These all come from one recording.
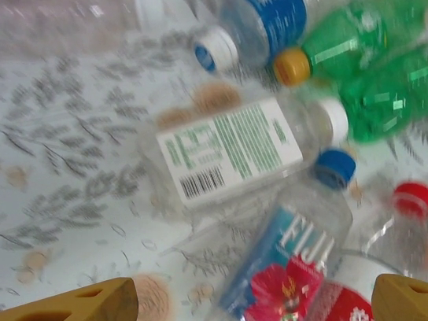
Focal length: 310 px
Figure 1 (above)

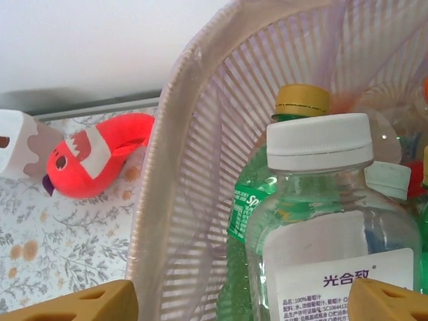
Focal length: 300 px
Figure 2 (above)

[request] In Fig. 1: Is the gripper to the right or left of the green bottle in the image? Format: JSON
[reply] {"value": "left"}
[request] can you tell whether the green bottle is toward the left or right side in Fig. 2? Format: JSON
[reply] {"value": "right"}
